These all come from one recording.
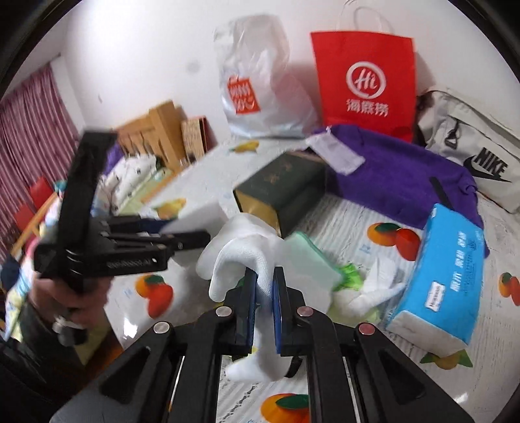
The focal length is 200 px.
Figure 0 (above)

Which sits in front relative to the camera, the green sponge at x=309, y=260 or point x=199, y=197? green sponge at x=309, y=260
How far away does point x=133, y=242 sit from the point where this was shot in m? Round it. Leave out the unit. 0.13
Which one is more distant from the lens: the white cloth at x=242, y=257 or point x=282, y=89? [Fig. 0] point x=282, y=89
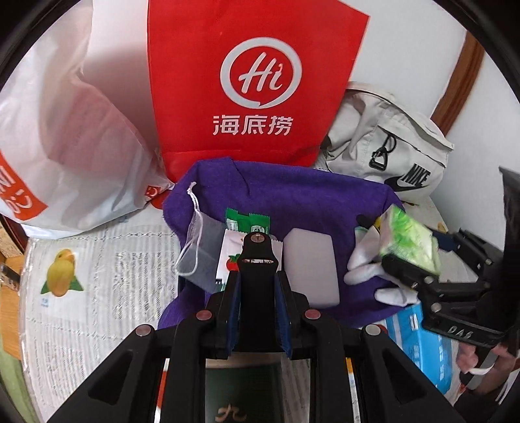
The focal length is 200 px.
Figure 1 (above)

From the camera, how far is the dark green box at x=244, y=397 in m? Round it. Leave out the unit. 0.10
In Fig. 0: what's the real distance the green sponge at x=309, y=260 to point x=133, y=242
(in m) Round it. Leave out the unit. 0.14
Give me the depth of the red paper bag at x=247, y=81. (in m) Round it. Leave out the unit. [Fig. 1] 0.16
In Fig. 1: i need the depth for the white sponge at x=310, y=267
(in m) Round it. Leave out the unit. 0.19
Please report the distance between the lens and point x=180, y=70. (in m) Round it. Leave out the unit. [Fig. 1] 0.14
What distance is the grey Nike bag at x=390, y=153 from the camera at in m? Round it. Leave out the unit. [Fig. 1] 0.25
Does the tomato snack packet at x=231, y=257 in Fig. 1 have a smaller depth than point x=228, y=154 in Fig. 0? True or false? true
